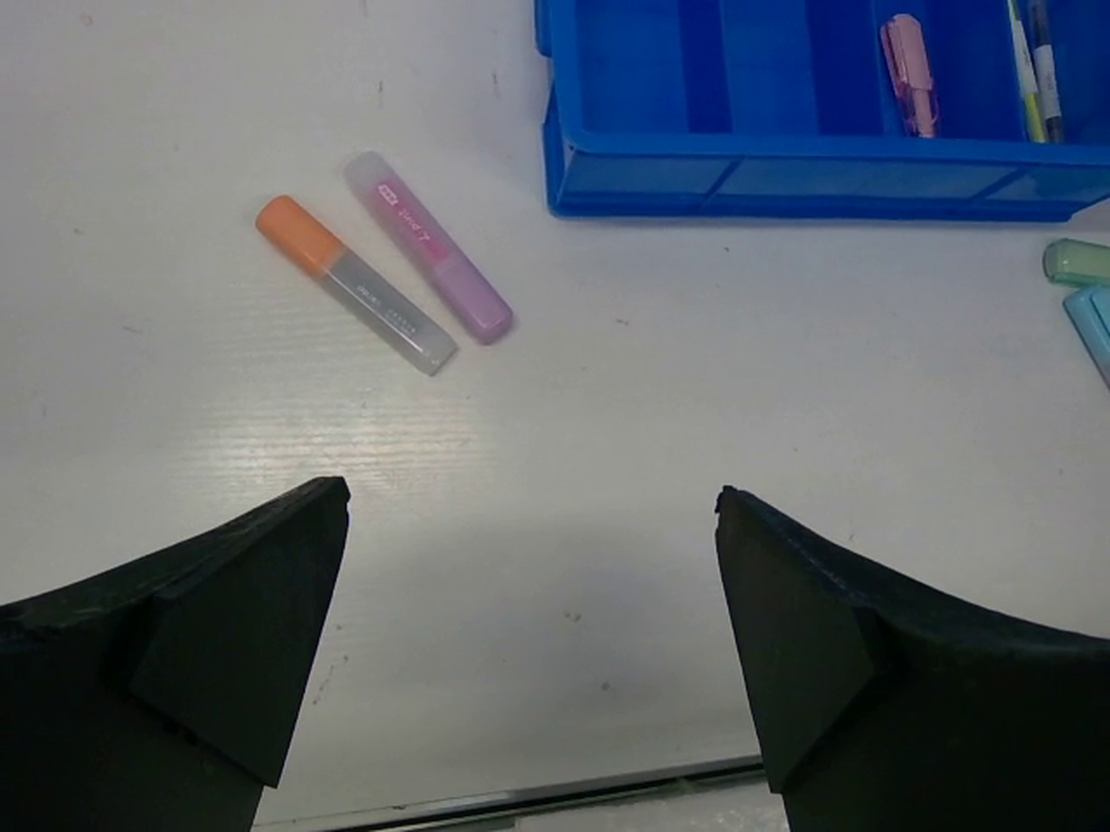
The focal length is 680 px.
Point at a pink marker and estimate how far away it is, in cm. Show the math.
Location: (378, 189)
Edges: (356, 160), (502, 335)
Span in pixels = √((502 − 356)² + (335 − 160)²) = 228 px
Actual span ≈ 12.1 cm
Distance from the camera = focal length × actual span / span in pixels = 680 × 12.1 / 228 = 36.1 cm
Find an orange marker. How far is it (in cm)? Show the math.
Location: (299, 234)
Edges: (265, 206), (445, 362)
Span in pixels = √((445 − 265)² + (362 − 206)²) = 238 px
Actual span ≈ 11.7 cm
Distance from the camera = focal length × actual span / span in pixels = 680 × 11.7 / 238 = 33.4 cm
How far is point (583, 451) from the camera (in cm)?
36.6
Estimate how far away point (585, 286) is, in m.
0.376
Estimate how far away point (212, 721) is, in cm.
9.3
